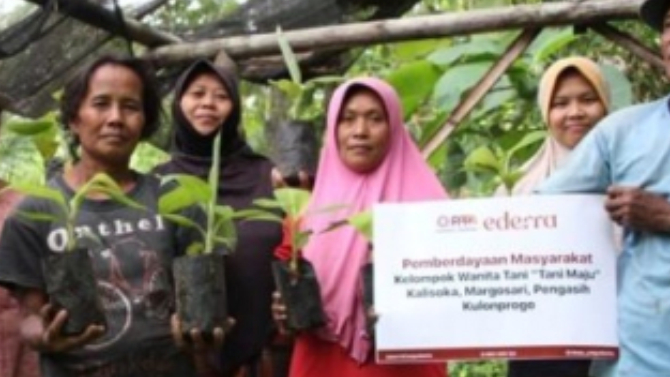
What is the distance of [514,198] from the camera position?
9.70 feet

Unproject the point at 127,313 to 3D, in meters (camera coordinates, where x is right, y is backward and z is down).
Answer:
(-0.50, -3.09, 0.30)

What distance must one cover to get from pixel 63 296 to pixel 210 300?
0.33m

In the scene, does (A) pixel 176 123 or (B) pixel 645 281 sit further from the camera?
(A) pixel 176 123

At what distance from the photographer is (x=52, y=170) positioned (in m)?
3.68

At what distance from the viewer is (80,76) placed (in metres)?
3.33

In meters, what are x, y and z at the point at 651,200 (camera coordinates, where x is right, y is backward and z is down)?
(0.65, -2.80, 0.03)

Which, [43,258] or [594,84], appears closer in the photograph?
[43,258]

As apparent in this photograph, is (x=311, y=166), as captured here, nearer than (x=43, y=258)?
No

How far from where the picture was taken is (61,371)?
304 cm

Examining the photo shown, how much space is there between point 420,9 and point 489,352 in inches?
247

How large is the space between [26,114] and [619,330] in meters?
2.70

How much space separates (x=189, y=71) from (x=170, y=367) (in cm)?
110

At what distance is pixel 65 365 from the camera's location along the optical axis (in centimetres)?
304

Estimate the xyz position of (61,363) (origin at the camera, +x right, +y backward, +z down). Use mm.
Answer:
(-648, -3040, 413)

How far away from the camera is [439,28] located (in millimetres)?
4303

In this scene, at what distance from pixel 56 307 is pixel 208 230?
1.35 feet

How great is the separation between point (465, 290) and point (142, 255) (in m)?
0.79

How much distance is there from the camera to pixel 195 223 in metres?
3.18

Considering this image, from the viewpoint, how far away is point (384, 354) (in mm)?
2948

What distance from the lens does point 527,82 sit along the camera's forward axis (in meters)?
5.12
